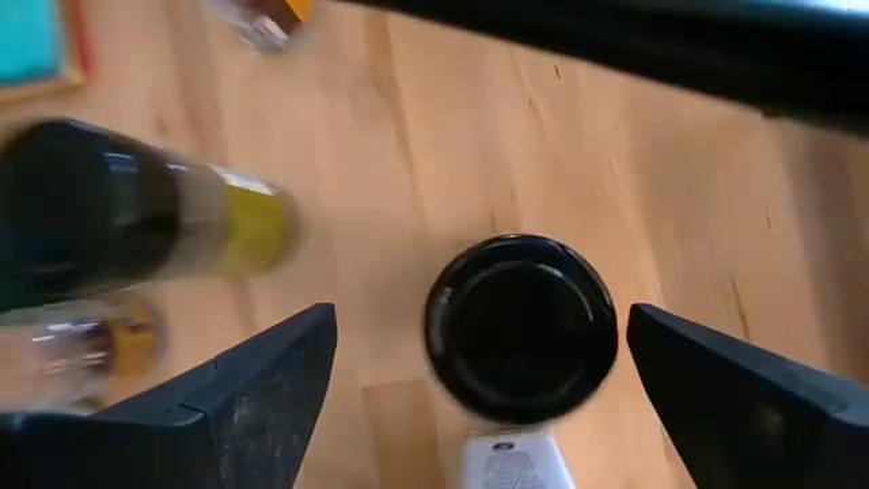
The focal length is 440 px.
For a straight-on approach to the dark lid near (520,313), shift the end effector 0.7 centimeters to the right and 0.6 centimeters up.
The dark lid near (520,313) appears at a camera distance of 10.0 centimeters.
